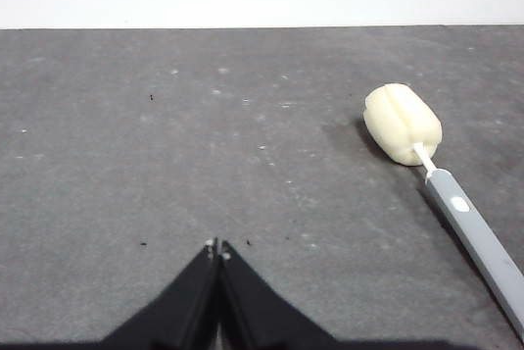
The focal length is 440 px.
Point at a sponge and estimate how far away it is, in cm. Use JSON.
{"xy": [399, 119], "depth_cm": 38.5}
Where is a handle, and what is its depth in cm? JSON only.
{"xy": [497, 266], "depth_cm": 27.4}
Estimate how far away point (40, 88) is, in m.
0.515
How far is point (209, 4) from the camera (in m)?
0.715
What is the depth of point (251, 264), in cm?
29.0
